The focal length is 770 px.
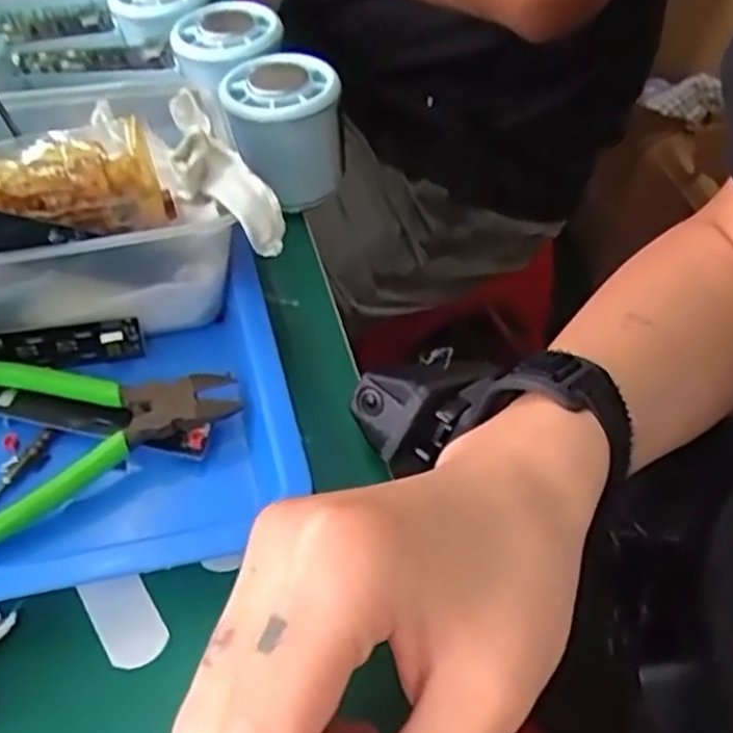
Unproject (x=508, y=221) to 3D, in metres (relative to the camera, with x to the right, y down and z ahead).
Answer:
(0.125, -0.127, 0.675)

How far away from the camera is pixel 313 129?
0.354 m

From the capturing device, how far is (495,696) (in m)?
0.178

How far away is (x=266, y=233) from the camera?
28.2cm

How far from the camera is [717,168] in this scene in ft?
3.137

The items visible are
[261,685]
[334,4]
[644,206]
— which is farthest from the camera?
[644,206]

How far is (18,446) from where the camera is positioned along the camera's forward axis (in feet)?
0.940

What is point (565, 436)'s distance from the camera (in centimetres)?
24.1

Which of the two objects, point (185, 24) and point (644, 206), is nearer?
point (185, 24)

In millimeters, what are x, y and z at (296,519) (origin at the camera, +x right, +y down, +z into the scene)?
(-16, 36, 181)

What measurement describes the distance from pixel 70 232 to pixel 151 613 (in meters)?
0.131

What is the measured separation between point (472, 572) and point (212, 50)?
0.990 feet

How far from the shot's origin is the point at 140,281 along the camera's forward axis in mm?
297

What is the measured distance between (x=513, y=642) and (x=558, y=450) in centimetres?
6.9

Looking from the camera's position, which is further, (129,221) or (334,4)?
(334,4)

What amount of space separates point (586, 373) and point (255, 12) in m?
0.271

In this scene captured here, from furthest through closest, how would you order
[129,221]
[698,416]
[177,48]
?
[177,48]
[698,416]
[129,221]

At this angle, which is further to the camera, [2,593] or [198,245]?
[198,245]

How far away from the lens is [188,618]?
252mm

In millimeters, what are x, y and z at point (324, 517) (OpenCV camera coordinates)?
(-9, 34, 173)

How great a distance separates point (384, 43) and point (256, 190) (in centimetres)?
36.5

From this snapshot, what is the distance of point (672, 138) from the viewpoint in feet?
3.340

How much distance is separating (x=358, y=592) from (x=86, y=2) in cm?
43.8
